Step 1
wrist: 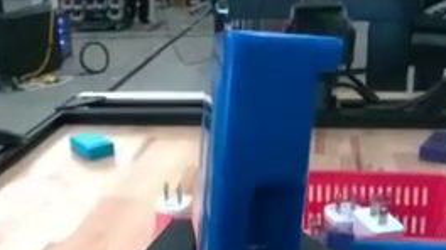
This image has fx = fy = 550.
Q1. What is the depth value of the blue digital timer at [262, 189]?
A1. 7.5 cm

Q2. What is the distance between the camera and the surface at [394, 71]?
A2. 105.9 cm

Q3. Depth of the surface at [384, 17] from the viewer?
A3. 102.8 cm

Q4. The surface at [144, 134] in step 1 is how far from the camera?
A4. 74.3 cm

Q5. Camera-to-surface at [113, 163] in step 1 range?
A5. 64.9 cm

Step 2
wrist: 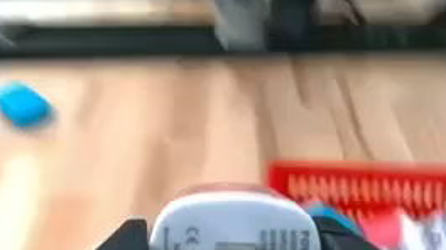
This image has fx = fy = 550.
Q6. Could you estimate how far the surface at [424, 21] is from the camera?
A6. 63.3 cm

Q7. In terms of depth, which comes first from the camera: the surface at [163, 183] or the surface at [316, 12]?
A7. the surface at [163, 183]

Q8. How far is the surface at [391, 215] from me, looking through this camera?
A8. 37.8 cm

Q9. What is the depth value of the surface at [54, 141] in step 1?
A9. 73.4 cm

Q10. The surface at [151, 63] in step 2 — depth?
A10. 61.5 cm

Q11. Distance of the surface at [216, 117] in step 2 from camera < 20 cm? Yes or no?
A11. no

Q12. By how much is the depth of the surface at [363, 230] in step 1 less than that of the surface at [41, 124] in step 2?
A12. 11.8 cm

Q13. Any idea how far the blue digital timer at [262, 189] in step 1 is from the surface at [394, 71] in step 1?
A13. 103.8 cm

